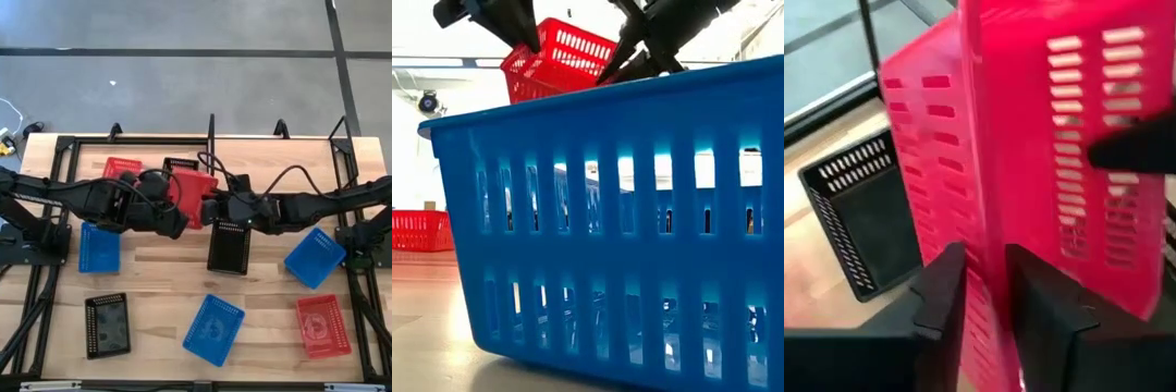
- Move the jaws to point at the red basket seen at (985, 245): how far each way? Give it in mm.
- Shift 3mm to the left and 14mm up.
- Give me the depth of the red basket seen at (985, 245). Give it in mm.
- Somewhere near 90mm.
